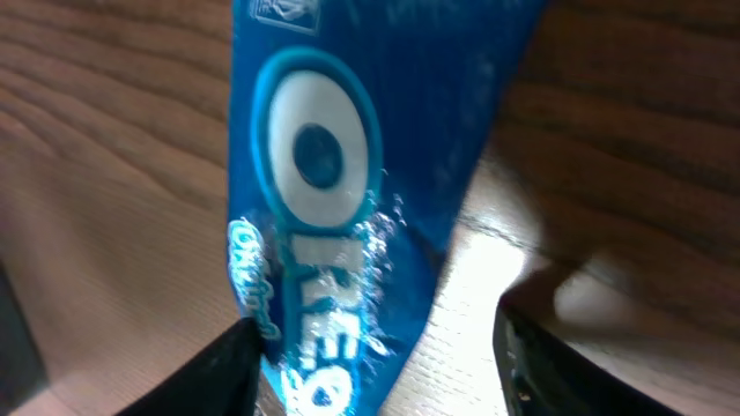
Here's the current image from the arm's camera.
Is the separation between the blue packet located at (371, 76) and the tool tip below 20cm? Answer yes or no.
Yes
